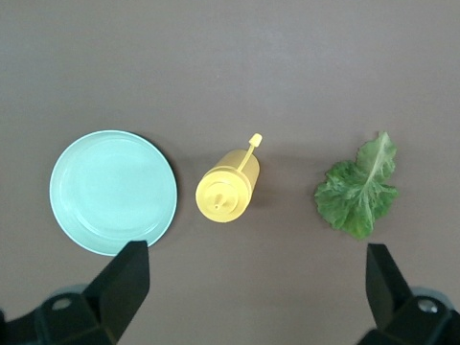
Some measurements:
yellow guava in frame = No.
bottle position in the image = (x=228, y=188)
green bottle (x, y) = No green bottle in this image.
lettuce (x, y) = (x=359, y=195)
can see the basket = No.
